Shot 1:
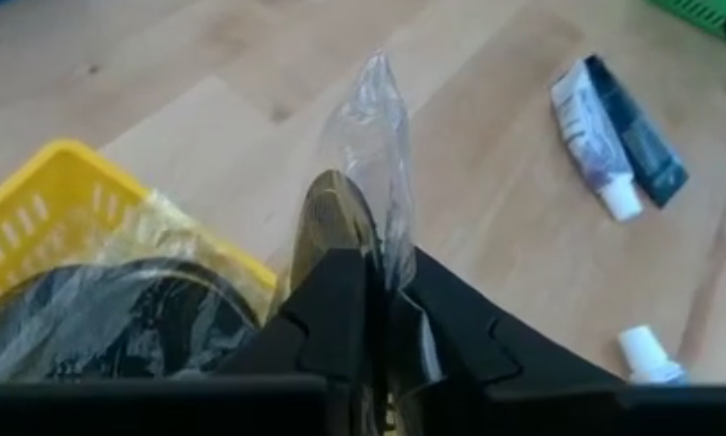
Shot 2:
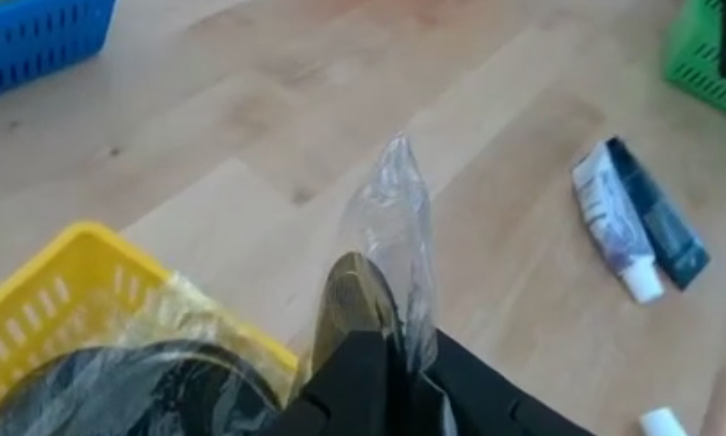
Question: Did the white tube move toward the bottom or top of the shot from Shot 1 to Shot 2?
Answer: Bottom.

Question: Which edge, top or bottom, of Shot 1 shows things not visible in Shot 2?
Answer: Bottom.

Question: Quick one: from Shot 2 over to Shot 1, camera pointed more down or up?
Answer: Down.

